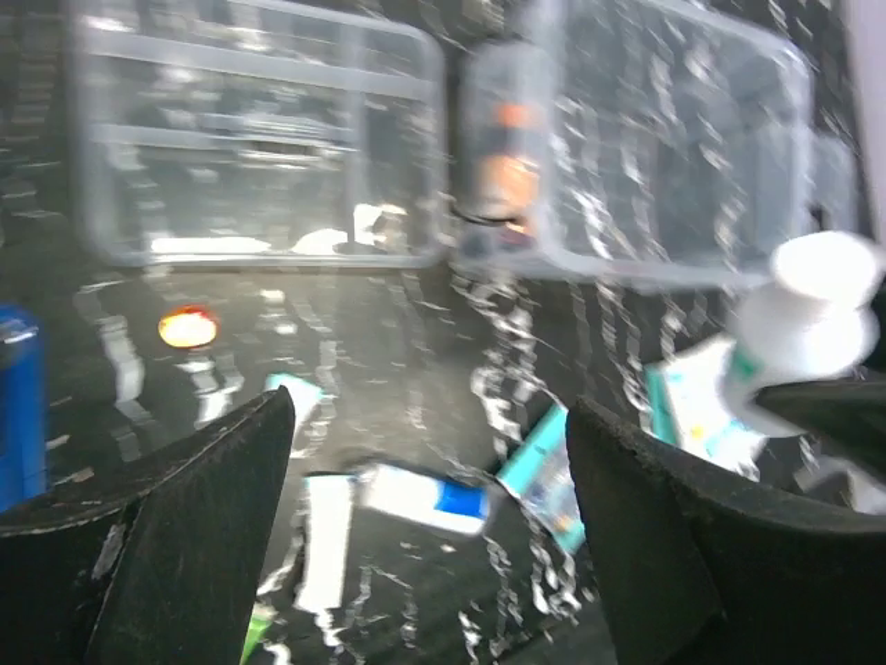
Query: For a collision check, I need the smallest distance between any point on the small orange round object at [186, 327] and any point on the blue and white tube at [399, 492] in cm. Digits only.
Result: 12.2
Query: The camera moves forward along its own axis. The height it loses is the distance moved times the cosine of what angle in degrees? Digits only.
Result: 25
